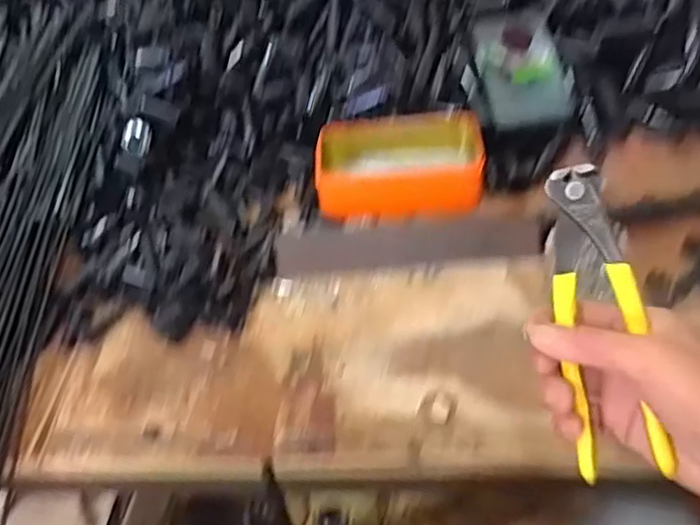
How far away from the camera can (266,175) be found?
0.636 metres

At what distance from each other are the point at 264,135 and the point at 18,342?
281 millimetres

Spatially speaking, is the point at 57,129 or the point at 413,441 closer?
the point at 413,441

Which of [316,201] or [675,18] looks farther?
[675,18]

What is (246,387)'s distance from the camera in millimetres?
497

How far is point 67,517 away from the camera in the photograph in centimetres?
91.4

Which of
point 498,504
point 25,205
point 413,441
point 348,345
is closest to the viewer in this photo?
point 413,441

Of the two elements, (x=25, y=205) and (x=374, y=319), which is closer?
(x=374, y=319)

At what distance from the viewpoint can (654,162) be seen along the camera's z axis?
0.611 m

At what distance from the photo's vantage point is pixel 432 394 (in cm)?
47.4

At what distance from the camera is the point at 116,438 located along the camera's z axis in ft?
1.571

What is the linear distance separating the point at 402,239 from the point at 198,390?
21.3 centimetres

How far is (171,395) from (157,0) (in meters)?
0.475

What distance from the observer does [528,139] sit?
2.001 ft

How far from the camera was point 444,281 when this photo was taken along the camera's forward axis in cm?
54.5

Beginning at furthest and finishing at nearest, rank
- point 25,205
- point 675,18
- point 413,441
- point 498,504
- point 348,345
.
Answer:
point 498,504 → point 675,18 → point 25,205 → point 348,345 → point 413,441

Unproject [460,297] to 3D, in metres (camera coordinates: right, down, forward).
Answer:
(0.088, 0.028, 0.532)

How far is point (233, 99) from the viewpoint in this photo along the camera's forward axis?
66.0 cm

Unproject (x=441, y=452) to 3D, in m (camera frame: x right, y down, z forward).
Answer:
(0.061, 0.128, 0.446)

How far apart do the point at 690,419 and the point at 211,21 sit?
0.608m

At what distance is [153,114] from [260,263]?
196mm

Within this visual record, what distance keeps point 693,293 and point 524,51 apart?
28.5cm

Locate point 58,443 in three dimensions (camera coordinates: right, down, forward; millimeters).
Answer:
(-206, 128, 479)
